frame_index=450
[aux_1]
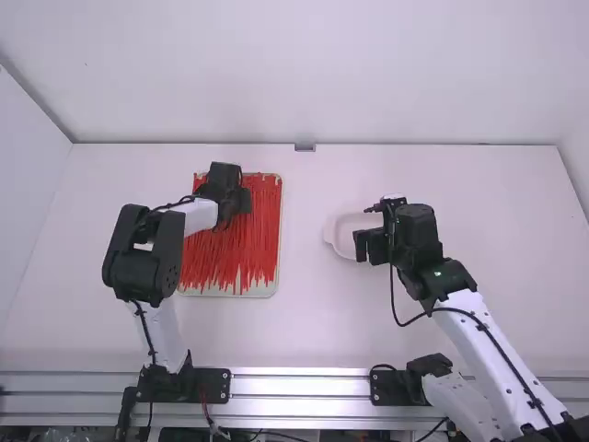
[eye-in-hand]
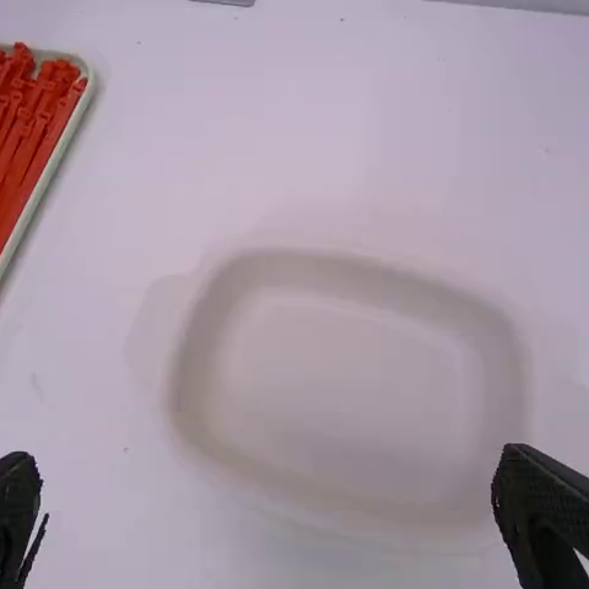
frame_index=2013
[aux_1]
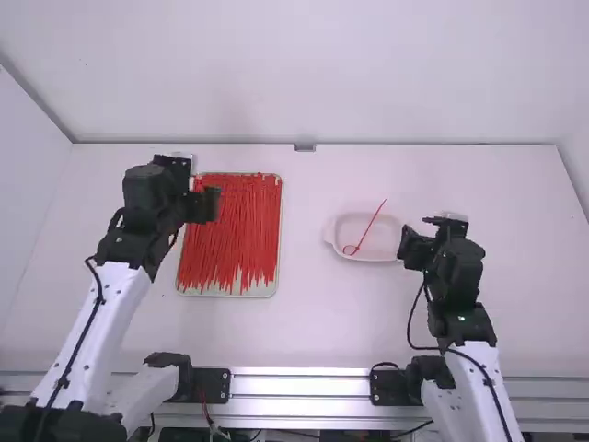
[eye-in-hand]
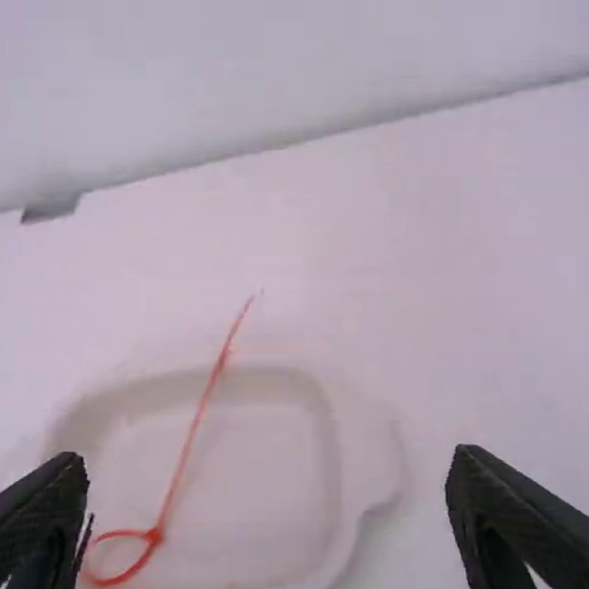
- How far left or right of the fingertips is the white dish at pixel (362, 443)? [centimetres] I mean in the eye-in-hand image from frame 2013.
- It comes to 5.3 cm to the right.
